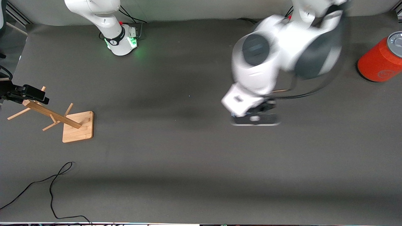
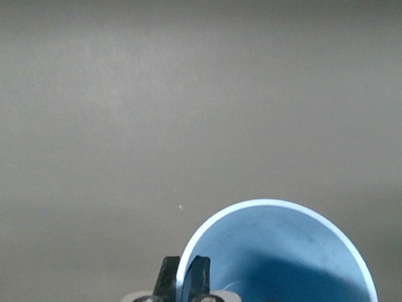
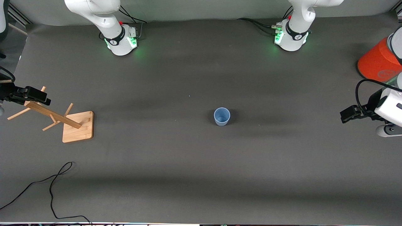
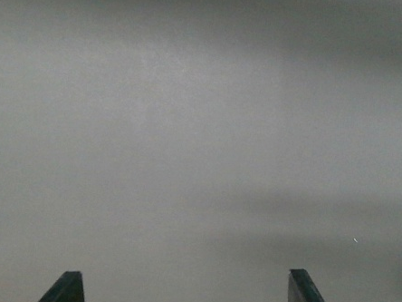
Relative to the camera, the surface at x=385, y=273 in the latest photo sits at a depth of 53.8 centimeters.
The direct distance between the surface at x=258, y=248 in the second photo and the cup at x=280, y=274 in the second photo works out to 1.9 centimeters.
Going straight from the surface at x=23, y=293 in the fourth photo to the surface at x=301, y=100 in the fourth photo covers 55.5 centimeters.
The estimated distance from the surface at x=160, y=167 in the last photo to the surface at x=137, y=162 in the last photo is 3.6 centimeters.
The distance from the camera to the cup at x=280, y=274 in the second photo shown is 19.3 centimeters.
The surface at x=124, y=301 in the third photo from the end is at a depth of 12.7 centimeters.
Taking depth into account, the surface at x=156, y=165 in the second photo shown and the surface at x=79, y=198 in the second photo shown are 14.4 centimeters apart.
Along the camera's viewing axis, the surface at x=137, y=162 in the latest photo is 55.4 centimeters out.
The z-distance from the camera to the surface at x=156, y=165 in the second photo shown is 54.5 centimeters.
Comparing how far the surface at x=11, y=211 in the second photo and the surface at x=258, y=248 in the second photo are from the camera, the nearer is the surface at x=258, y=248 in the second photo.
